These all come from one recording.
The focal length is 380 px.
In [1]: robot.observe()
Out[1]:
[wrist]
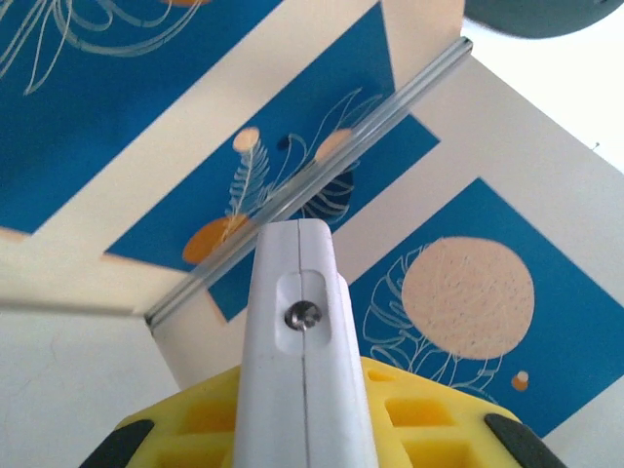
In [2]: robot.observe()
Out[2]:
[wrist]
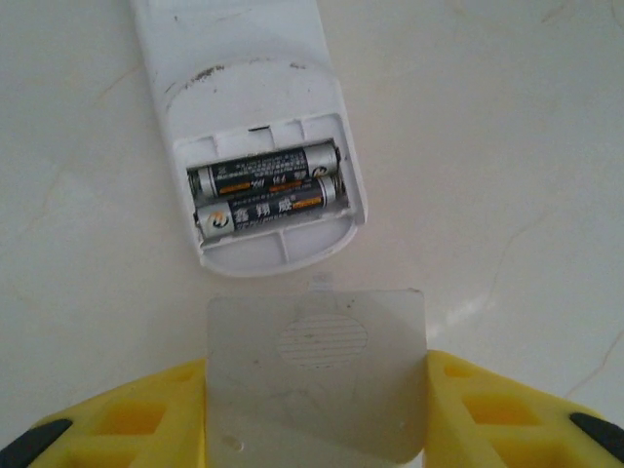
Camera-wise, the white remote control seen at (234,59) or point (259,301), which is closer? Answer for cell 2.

Point (259,301) is closest.

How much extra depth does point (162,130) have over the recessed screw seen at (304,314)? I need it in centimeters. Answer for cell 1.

Just about 48.0 centimeters.

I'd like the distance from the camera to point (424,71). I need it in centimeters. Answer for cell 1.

84.7 centimeters from the camera.

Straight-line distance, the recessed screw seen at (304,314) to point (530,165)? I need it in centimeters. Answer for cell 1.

Around 83.5 centimeters, point to point.

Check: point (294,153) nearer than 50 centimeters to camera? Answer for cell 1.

No

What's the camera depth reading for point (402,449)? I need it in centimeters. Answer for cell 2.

Estimated at 7.8 centimeters.

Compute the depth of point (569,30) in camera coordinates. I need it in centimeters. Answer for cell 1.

Its depth is about 152.0 centimeters.

